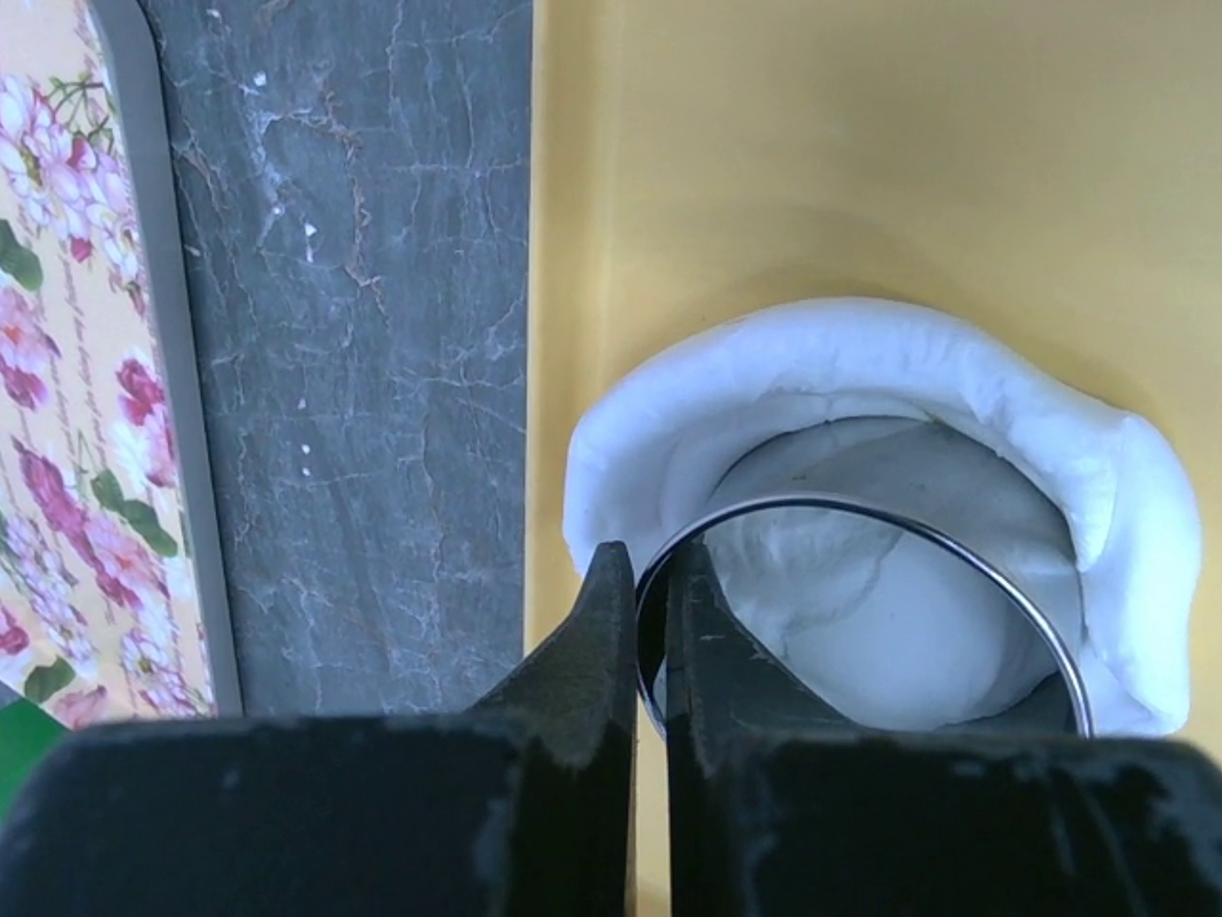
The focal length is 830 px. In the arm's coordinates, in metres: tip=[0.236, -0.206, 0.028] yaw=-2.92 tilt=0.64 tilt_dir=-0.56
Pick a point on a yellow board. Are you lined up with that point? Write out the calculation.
Yellow board: at (1152, 180)
Where the gripper would land if lowered vertically: (706, 513)
Offset right in the image ≈ 0.065 m
Offset up in the image ≈ 0.068 m
Image right, in the arm's axes = (cos(yaw), sin(yaw)) = (cos(-2.92), sin(-2.92)) = (-0.976, -0.220)
Image up, in the arm's axes = (-sin(yaw), cos(yaw)) = (0.220, -0.976)
Move = offset right * image right + offset up * image up = 0.065 * (-0.976, -0.220) + 0.068 * (0.220, -0.976) = (-0.048, -0.081) m
New position = tip + move = (0.236, -0.206) + (-0.048, -0.081) = (0.188, -0.287) m
Distance to move = sqrt((-0.048)^2 + (-0.081)^2) = 0.094 m
Lined up (within 0.02 m)? 0.094 >= 0.02, so no
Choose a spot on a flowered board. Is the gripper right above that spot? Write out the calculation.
Flowered board: at (10, 457)
Where the gripper would land if lowered vertically: (706, 513)
Offset right in the image ≈ -0.261 m
Offset up in the image ≈ -0.040 m, ignoring height (the point only appears above the landing spot because of the viewpoint)
Image right, in the arm's axes = (cos(yaw), sin(yaw)) = (cos(-2.92), sin(-2.92)) = (-0.976, -0.220)
Image up, in the arm's axes = (-sin(yaw), cos(yaw)) = (0.220, -0.976)
Move = offset right * image right + offset up * image up = -0.261 * (-0.976, -0.220) + (-0.040) * (0.220, -0.976) = (0.246, 0.096) m
New position = tip + move = (0.236, -0.206) + (0.246, 0.096) = (0.482, -0.110) m
Distance to move = sqrt(0.246^2 + 0.096^2) = 0.264 m
Lined up (within 0.02 m)? 0.264 >= 0.02, so no
